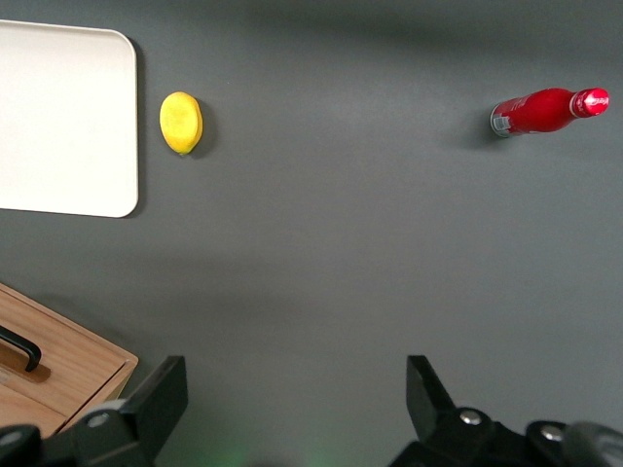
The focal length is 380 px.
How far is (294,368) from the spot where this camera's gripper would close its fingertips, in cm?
52.2

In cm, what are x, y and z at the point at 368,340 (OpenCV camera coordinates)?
(8.9, 18.0, 63.6)

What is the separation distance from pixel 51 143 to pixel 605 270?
2.971 feet

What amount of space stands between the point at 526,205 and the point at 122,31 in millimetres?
663

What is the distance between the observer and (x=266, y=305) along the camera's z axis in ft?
2.038

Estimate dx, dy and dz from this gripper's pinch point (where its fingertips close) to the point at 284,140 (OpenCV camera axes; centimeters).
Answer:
(-3.8, -19.5, 41.3)

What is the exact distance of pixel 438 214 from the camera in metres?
0.594

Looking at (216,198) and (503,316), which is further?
(503,316)

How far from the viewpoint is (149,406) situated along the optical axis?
0.113 metres

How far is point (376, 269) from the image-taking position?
611 millimetres

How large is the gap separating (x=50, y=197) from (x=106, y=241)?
0.106 metres

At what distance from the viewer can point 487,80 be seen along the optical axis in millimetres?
554

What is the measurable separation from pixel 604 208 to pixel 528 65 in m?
0.260

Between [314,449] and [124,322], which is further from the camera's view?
[314,449]

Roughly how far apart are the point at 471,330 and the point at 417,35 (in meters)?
0.478

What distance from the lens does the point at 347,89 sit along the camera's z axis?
1.819 feet

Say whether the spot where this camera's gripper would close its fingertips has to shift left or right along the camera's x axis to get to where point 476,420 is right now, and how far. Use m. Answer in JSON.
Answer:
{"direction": "right", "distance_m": 0.050}

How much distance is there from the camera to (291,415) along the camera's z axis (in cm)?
66.5

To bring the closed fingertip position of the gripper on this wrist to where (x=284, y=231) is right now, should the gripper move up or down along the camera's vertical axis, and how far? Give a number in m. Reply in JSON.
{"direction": "up", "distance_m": 0.058}

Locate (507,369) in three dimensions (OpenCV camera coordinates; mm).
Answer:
(336, 237, 652)

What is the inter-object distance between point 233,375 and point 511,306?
0.488 m

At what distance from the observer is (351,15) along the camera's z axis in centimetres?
53.4

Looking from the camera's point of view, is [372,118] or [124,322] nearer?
[372,118]

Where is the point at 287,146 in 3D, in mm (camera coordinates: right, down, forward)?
(-43, -133, 570)

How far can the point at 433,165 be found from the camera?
579 mm
